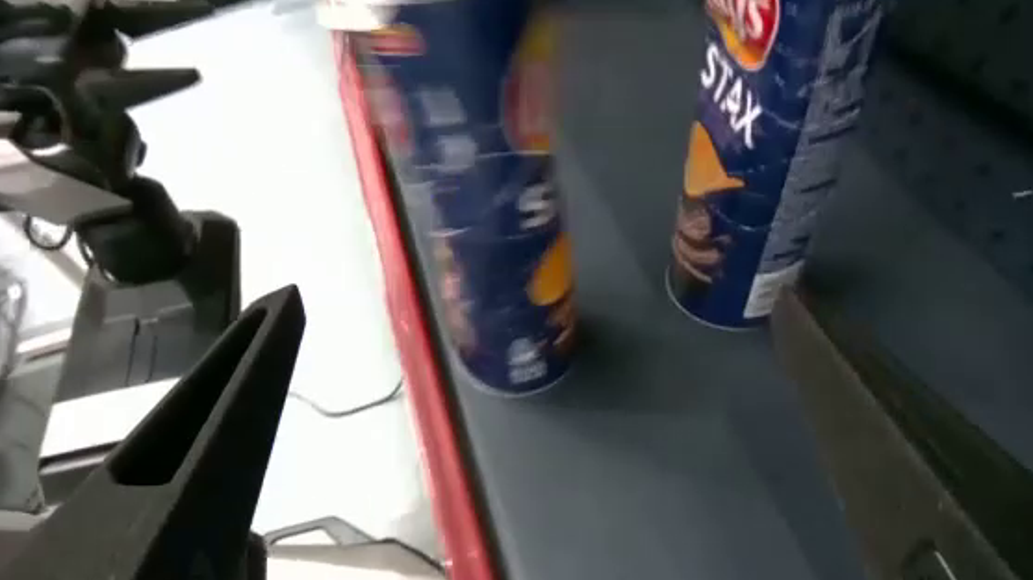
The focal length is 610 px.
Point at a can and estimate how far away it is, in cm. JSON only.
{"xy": [789, 41], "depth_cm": 19.4}
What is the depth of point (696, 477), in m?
0.28
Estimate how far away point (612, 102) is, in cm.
44.3
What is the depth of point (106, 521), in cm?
7.4
